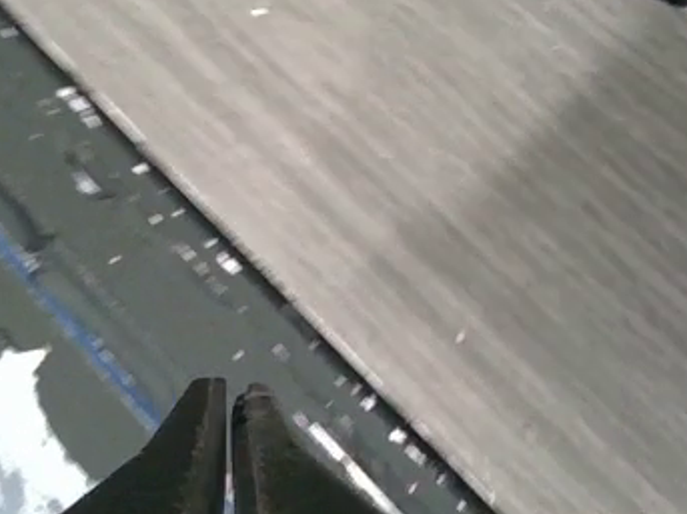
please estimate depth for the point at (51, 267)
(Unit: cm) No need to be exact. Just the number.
24
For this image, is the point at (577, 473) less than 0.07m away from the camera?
no
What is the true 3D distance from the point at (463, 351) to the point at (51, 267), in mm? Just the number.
124
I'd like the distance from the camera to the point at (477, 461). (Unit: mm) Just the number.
183
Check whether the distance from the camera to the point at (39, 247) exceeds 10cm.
yes
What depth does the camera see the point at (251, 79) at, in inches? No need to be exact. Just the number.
7
